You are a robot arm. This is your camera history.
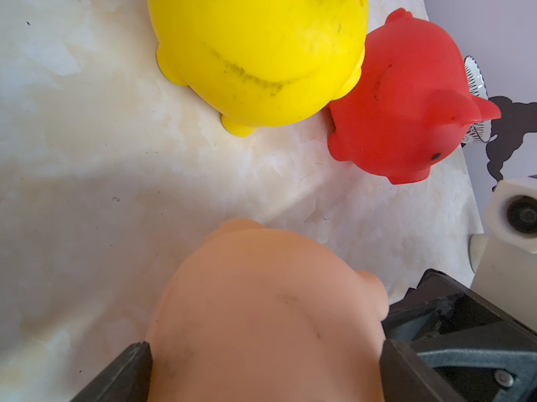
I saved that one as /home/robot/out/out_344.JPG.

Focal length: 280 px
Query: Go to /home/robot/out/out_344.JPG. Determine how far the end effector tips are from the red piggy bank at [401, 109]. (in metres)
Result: roughly 0.183 m
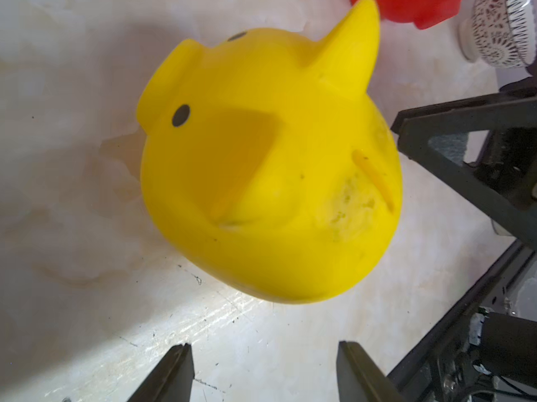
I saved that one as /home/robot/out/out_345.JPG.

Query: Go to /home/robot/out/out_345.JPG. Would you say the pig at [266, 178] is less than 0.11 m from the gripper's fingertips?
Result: yes
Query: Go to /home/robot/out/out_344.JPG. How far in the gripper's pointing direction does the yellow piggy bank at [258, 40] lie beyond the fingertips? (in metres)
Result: 0.069 m more.
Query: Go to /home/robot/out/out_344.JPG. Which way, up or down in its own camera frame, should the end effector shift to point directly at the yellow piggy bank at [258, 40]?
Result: Up, toward the yellow piggy bank at [258, 40].
